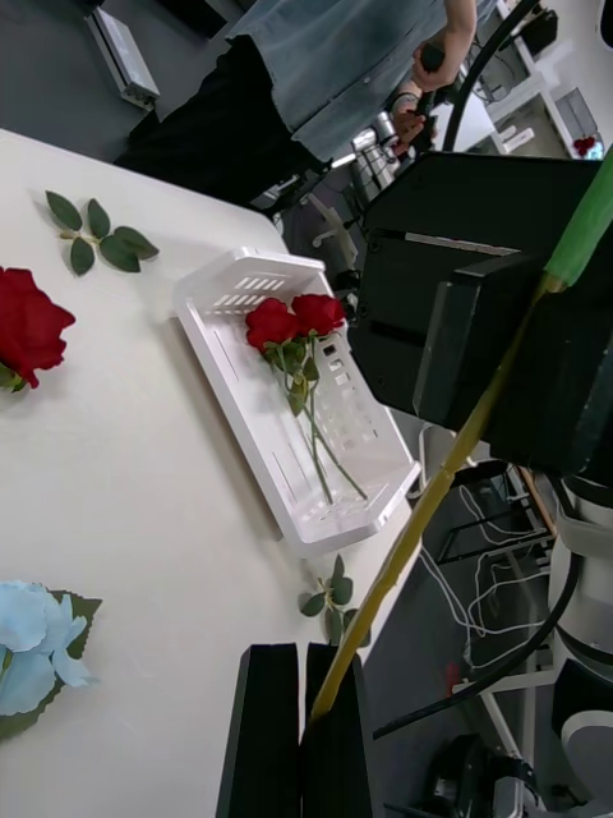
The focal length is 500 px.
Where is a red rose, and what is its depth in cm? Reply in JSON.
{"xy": [271, 320], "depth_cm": 69.6}
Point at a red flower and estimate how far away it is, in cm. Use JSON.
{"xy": [319, 313], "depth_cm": 71.1}
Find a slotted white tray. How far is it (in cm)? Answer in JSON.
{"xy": [213, 308], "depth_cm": 66.4}
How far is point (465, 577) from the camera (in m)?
3.22
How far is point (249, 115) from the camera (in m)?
1.19
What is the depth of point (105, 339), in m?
0.51
